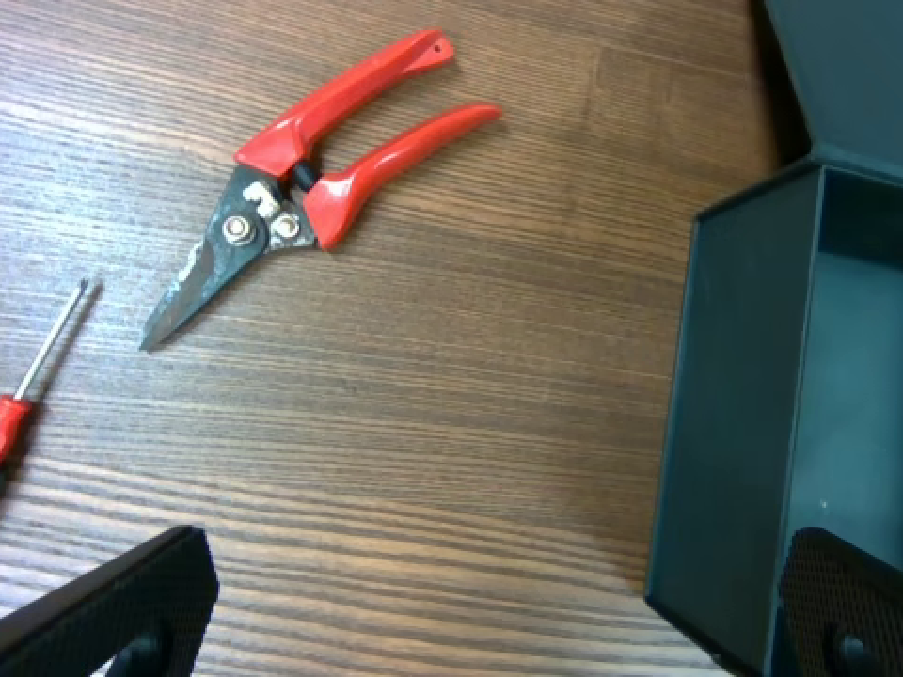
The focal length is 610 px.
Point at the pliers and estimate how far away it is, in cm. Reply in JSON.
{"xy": [286, 207], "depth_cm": 24.0}
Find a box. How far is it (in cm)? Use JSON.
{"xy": [868, 262], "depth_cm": 30.3}
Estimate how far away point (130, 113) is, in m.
0.240
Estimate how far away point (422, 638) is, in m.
0.253
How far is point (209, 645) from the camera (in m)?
0.236
